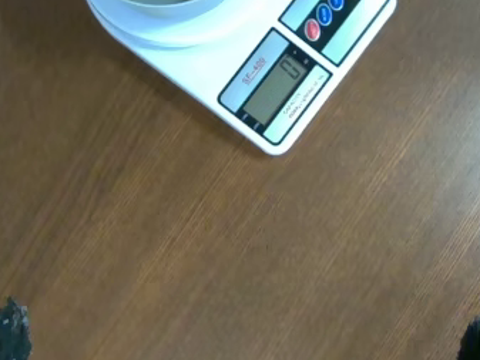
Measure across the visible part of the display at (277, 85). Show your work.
True size ≈ 5.2 cm
Endpoints: (253, 117), (296, 61)
Size in pixels = sqrt((296 - 253)^2 + (117 - 61)^2) = 71 px
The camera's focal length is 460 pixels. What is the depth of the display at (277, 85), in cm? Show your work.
Distance = focal length * true size / size in pixels = 460 * 5.2 / 71 = 33.7 cm
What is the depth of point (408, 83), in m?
0.348
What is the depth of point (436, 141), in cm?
34.3
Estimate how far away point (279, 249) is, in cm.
33.8
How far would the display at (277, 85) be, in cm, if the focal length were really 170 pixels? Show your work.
Distance = focal length * true size / size in pixels = 170 * 5.2 / 71 = 12.5 cm
